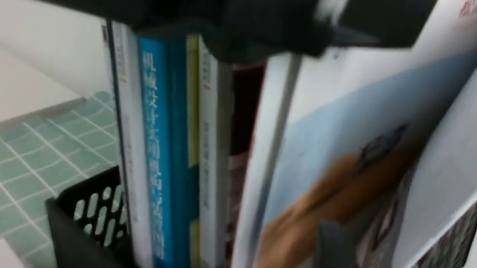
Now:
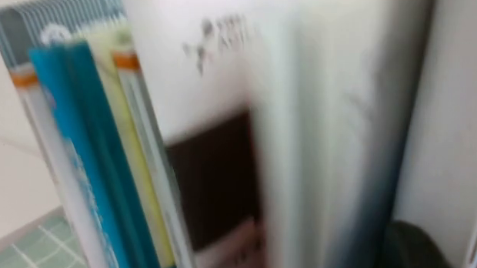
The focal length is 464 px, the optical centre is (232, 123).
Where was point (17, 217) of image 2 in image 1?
[5, 110]
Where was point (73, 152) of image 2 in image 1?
[149, 61]
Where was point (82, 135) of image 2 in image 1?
[161, 49]
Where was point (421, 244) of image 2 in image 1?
on the gripper
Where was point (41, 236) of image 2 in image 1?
[31, 132]
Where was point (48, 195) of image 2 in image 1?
[36, 96]
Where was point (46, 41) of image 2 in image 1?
out of view
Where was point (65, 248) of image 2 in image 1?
[54, 146]
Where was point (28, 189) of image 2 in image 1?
[16, 87]
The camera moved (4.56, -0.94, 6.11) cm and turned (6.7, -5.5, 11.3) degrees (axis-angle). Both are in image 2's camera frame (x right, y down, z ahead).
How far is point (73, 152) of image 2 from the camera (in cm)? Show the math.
Same point in image 1: (149, 61)
Lens distortion: small
With the camera's turn undone = (149, 61) rotated by (-6.7, 5.5, -11.3) degrees = (189, 129)
Shift in x = 189 - 73 = 116 px
Pixels from centre = 189 - 232 = -43 px
Depth = (focal length * move right - pixels from centre * move ahead) / shift = (464 * 4.56 - (-43) * 6.11) / 116 = (2115.84 - (-262.73)) / 116 = 2378.57 / 116 = 20.5 cm
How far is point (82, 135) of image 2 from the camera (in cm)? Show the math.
Same point in image 1: (161, 49)
Lens distortion: small
With the camera's turn undone = (161, 49) rotated by (-6.7, 5.5, -11.3) degrees = (199, 115)
Shift in x = 199 - 82 = 117 px
Pixels from centre = 199 - 232 = -33 px
Depth = (focal length * move right - pixels from centre * move ahead) / shift = (464 * 4.56 - (-33) * 6.11) / 117 = (2115.84 - (-201.63)) / 117 = 2317.47 / 117 = 19.8 cm
